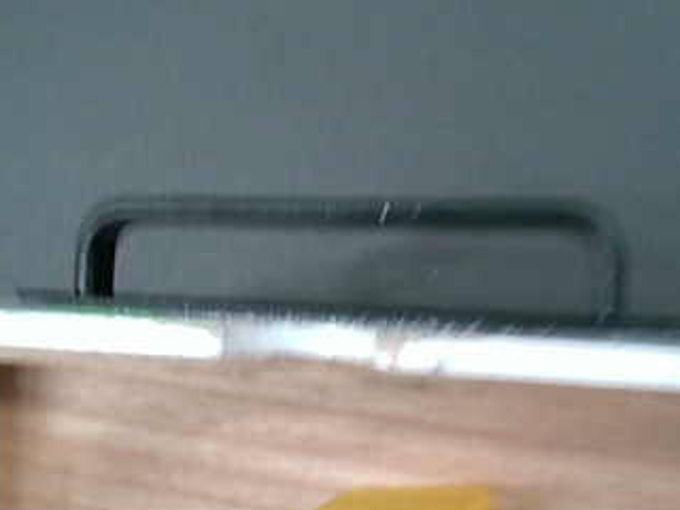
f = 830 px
(1) Can you see whether the drawer @ (417, 351) or the point at (258, 56) is farther from the camera?
Solution: point at (258, 56)
(2) What's the camera depth reading for the point at (489, 253), in centimetres?
Solution: 36.8
(3) How far is the point at (332, 300) from where the picture was taken, in centimetres?
Solution: 38.7
(4) Range to the point at (330, 466), in centimetres?
Solution: 27.8
(5) how far apart the point at (332, 300) and the drawer @ (417, 351)
Answer in centimetres.
Solution: 18.7
(6) Distance of the point at (1, 287) from the lens, in centimetres?
Solution: 43.4
(7) Along the viewing direction, how far away is the point at (483, 474), in centimetres?
Solution: 26.6
(8) What distance separates the point at (177, 232) from the camera, in centimetres?
Solution: 40.7
